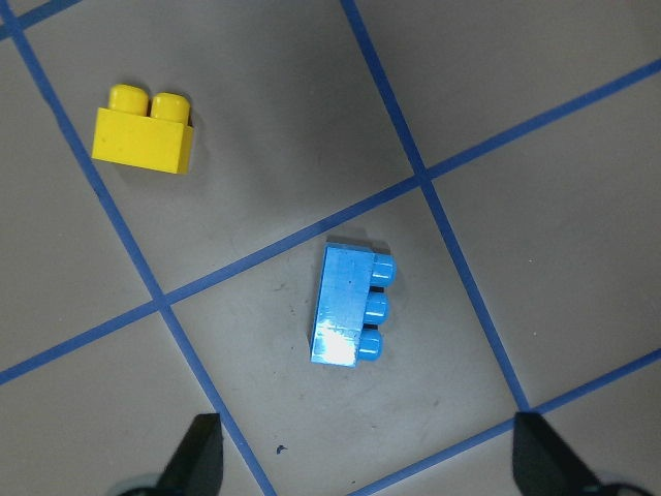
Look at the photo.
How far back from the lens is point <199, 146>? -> 0.382 meters
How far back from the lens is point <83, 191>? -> 0.384 meters
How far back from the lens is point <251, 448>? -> 0.426 meters
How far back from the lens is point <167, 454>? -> 0.423 meters
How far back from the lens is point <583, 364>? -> 0.428 meters
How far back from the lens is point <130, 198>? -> 0.387 meters
